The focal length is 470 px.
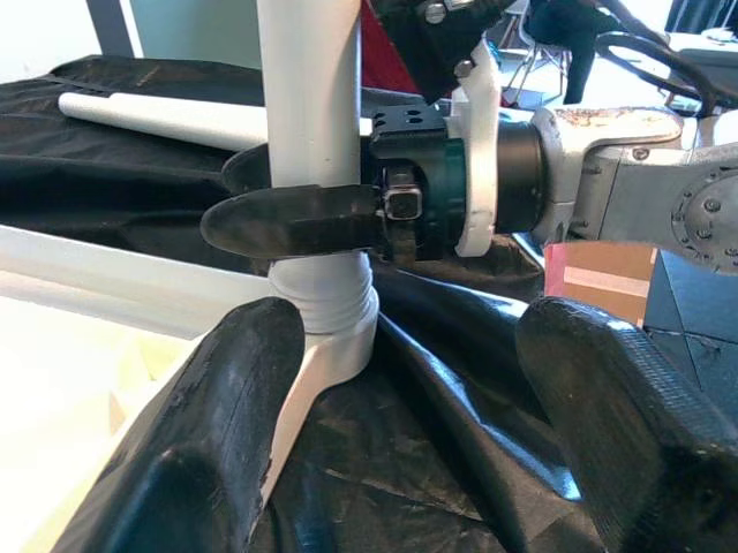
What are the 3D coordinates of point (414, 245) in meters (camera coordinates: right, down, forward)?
(0.016, -0.012, 0.179)

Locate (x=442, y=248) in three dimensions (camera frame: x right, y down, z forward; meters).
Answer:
(0.027, -0.011, 0.185)

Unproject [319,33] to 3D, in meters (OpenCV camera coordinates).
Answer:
(-0.018, -0.080, 0.154)

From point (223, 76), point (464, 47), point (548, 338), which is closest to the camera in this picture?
point (548, 338)

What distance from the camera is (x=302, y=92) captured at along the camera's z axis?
16.3cm

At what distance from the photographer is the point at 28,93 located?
0.538m

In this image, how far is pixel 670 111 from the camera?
7.03 inches

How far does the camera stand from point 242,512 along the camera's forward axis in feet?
0.222

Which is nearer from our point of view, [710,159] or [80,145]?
[710,159]

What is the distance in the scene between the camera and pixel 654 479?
6.0 centimetres

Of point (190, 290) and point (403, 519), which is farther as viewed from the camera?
point (190, 290)

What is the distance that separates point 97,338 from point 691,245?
0.793 feet

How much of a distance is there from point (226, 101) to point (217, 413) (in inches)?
20.76

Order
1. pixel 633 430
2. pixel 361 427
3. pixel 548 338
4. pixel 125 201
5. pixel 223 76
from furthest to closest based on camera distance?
pixel 223 76
pixel 125 201
pixel 361 427
pixel 548 338
pixel 633 430

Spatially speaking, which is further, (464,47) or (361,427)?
(361,427)

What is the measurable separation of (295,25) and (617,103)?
0.127 metres

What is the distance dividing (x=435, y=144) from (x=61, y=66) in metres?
0.684

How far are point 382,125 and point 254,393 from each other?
129mm

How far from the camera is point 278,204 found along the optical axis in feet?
0.565

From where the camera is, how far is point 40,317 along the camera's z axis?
217mm

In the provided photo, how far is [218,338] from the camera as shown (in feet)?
0.254

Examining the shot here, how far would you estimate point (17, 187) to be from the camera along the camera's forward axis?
0.332 metres
